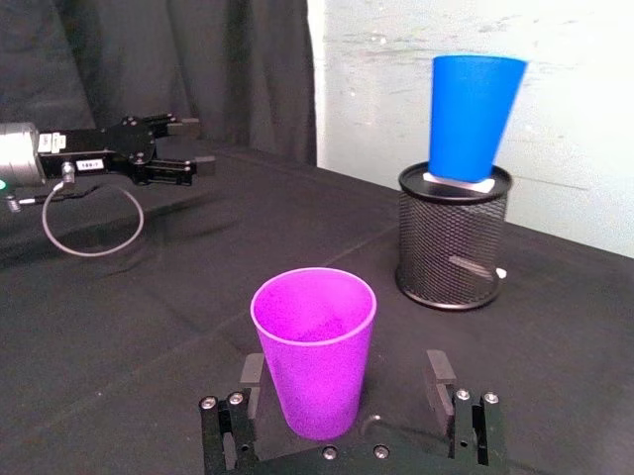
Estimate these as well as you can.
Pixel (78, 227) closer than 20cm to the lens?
No
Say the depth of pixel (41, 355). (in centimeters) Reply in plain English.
Depth: 28.6cm.
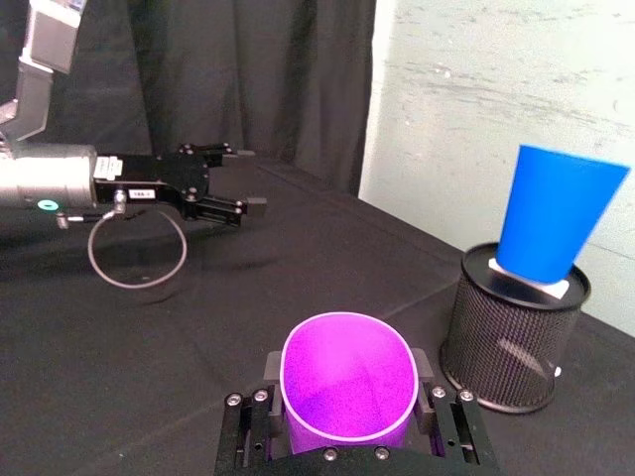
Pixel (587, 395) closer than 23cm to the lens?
No
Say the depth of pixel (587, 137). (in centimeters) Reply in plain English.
Depth: 61.3cm.
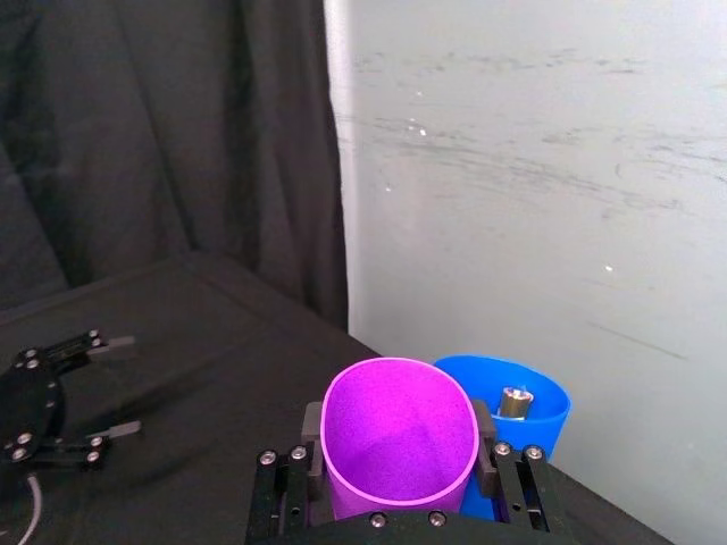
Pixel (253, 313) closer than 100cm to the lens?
Yes
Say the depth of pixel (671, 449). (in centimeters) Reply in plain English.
Depth: 59.8cm.
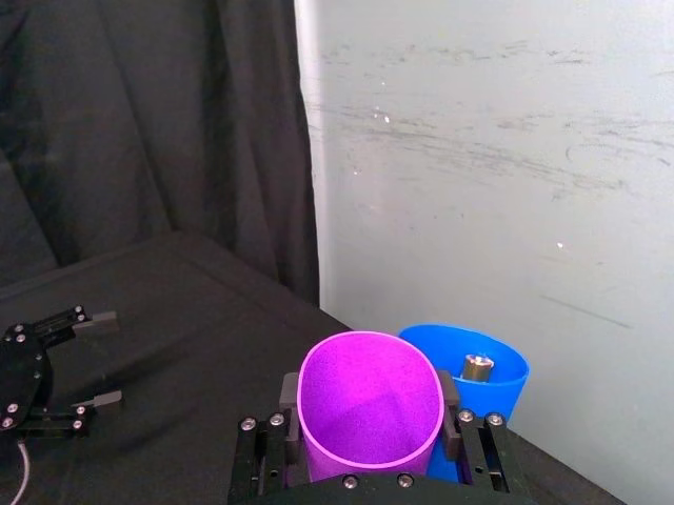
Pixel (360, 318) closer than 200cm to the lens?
Yes
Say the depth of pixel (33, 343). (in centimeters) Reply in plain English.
Depth: 32.1cm.
